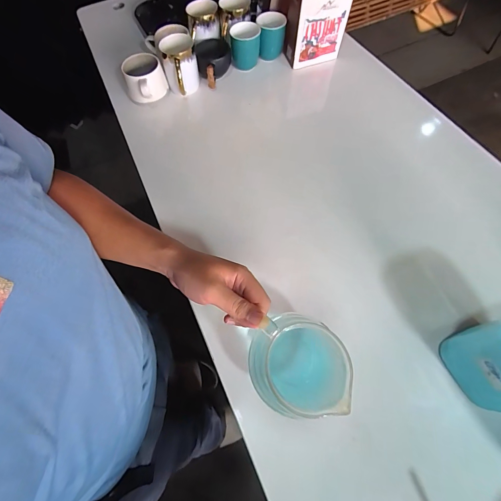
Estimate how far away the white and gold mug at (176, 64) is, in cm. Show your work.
Edges: (173, 33), (187, 96)
Real size: about 13.8 cm
Size in the image = sqrt((187 - 173)^2 + (96 - 33)^2) = 65 px
Focal length: about 300 px
Depth = focal length * real size / size in the image = 300 * 13.8 / 65 = 63.7 cm
